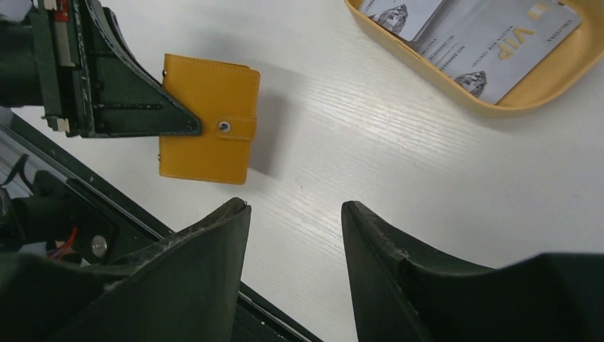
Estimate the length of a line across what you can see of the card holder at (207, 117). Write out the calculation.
Actual span ≈ 10.2 cm
Opposite edges: (201, 180), (214, 61)
Span in pixels = √((214 − 201)² + (180 − 61)²) = 120 px
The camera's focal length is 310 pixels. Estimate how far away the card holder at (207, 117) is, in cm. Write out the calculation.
Depth = focal length × actual span / span in pixels = 310 × 10.2 / 120 = 26.4 cm
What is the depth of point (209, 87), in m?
0.257
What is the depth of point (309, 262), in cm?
30.0
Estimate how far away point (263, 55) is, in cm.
32.8
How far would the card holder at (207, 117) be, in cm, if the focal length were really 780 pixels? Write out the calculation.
Depth = focal length × actual span / span in pixels = 780 × 10.2 / 120 = 66.3 cm
